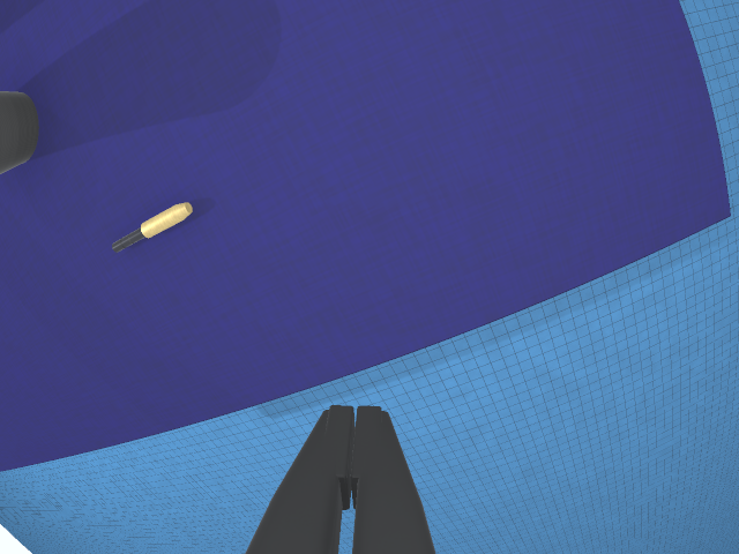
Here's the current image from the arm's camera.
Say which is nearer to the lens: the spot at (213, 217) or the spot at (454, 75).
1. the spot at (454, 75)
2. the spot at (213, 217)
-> 1.
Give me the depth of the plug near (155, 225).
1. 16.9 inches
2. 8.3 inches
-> 2.
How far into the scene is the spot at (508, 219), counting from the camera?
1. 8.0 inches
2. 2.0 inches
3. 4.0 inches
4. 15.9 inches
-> 1.
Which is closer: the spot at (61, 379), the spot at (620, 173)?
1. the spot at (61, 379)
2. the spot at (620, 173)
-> 2.
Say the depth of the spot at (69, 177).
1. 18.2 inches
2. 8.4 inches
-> 2.
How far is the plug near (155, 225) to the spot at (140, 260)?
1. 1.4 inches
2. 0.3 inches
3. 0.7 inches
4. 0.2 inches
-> 1.
